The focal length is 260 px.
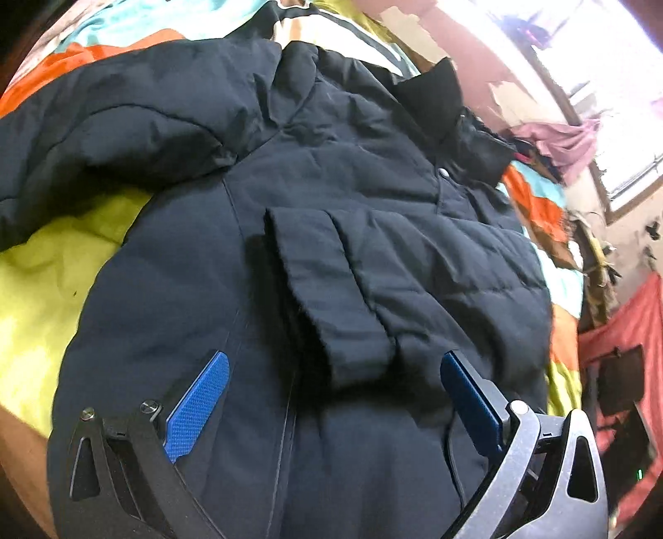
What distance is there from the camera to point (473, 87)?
2.315ft

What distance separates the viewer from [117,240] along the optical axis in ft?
0.383

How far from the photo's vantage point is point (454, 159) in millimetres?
294

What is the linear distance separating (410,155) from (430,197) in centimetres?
5.4

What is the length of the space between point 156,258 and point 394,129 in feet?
0.894

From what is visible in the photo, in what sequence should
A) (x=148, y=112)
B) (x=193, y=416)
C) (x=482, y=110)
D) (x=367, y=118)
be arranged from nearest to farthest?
(x=193, y=416), (x=148, y=112), (x=367, y=118), (x=482, y=110)

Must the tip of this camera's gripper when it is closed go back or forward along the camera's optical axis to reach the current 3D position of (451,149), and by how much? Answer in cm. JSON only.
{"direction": "forward", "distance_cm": 15.3}

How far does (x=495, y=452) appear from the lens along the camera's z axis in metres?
0.051

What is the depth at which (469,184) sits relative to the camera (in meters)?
0.316

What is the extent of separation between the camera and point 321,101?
0.210 m

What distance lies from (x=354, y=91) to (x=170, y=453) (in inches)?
13.44

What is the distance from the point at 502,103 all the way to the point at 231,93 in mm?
1173

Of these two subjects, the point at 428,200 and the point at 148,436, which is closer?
the point at 148,436

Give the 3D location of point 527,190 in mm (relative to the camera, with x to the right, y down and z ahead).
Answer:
(604, -277, 580)

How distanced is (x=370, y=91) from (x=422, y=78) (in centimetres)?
7.3

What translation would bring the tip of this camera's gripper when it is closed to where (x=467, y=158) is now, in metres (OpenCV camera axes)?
(0.187, -0.204, 0.159)

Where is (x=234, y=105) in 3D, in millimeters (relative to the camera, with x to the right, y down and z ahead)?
(-67, -119, 134)

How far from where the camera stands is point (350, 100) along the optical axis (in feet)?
0.742

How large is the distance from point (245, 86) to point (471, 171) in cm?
31.5

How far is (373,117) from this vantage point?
238mm

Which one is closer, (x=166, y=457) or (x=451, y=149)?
(x=166, y=457)

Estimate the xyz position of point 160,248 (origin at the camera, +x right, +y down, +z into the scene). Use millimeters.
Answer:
(-102, -18, 124)

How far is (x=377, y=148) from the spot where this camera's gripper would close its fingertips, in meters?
0.205

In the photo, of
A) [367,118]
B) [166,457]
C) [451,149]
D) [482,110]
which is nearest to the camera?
[166,457]

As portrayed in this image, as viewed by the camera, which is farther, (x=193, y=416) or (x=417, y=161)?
(x=417, y=161)

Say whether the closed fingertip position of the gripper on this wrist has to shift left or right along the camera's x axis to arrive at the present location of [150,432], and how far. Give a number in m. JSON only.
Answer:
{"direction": "left", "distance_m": 0.052}

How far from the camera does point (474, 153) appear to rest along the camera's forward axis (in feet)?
0.930
